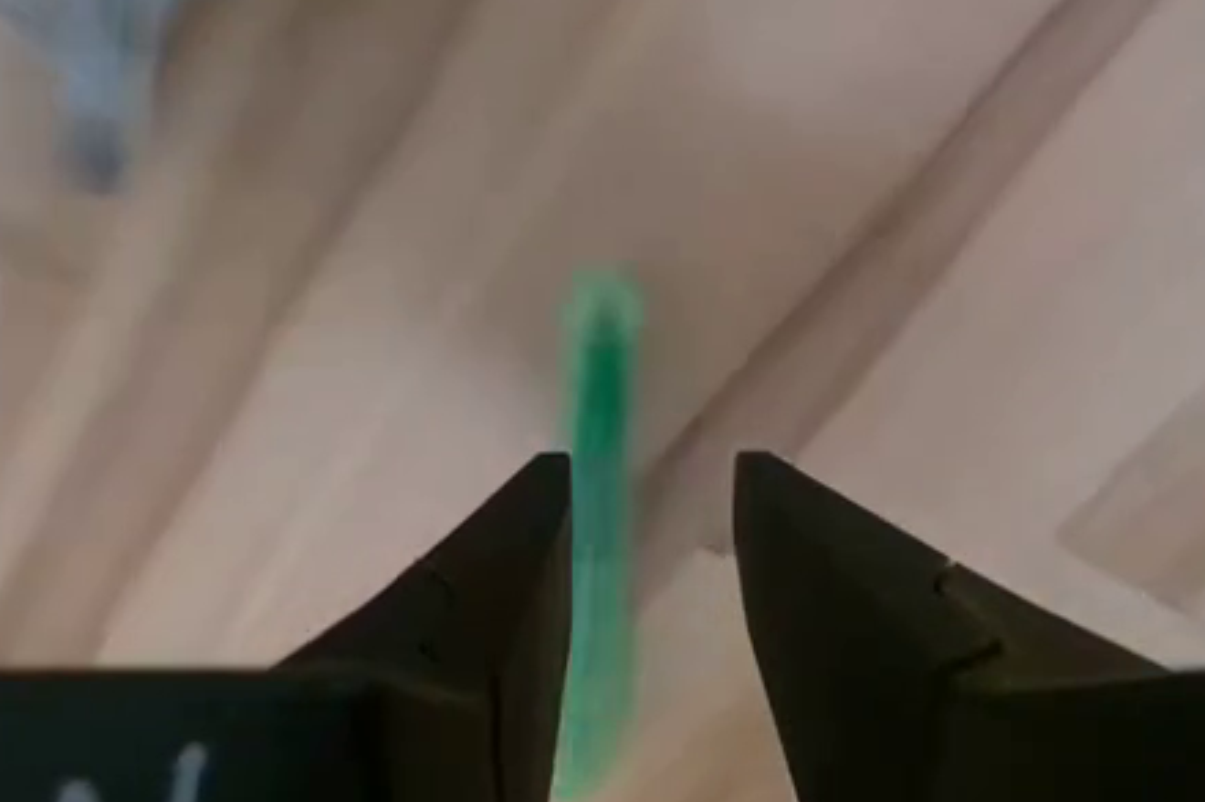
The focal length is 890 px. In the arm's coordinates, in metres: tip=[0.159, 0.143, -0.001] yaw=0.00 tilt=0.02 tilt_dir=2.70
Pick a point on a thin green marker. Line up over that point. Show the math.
Thin green marker: pixel (595, 436)
Spot straight below the gripper: (653, 431)
Gap right in the picture ≈ -0.008 m
Gap up in the picture ≈ 0.000 m
Picture right, in the arm's axes = (cos(yaw), sin(yaw)) = (cos(0.00), sin(0.00)) = (1.000, 0.000)
Picture up, in the arm's axes = (-sin(yaw), cos(yaw)) = (0.000, 1.000)
Move = gap right × picture right + gap up × picture up = -0.008 × (1.000, 0.000) + 0.000 × (0.000, 1.000) = (-0.008, 0.000) m
Target = tip + move = (0.159, 0.143) + (-0.008, 0.000) = (0.151, 0.143) m
Length of the move = √((-0.008)² + 0.000²) = 0.008 m
Lined up to begin with (within 0.02 m)? 0.008 < 0.02, so yes
